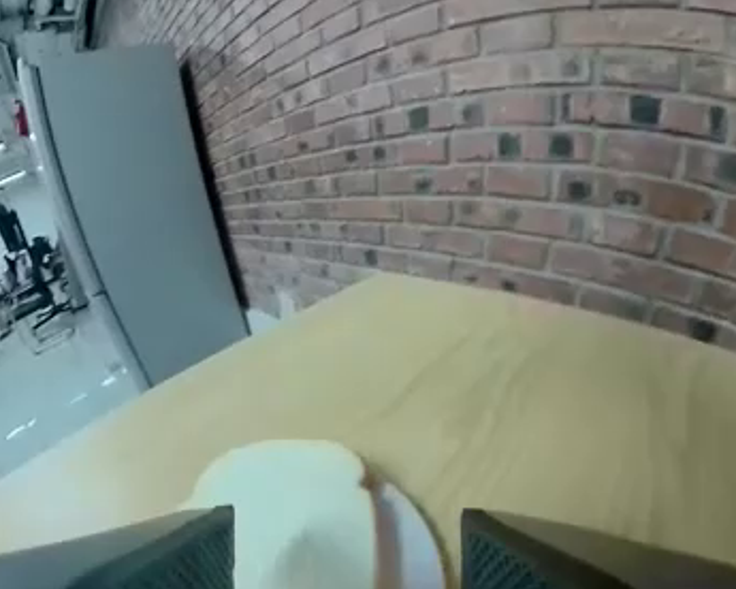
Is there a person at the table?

No, nobody is there.

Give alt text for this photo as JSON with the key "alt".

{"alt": "A robot gripper over a slice of white bread on a plate, on a wooden table beside a brick wall"}

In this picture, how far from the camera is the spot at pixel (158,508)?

The depth is 15.6 centimetres.

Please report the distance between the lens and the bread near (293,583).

10.9 centimetres, roughly.

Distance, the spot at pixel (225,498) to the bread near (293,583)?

Around 7.3 centimetres.

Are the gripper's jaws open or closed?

The gripper's jaws are open.

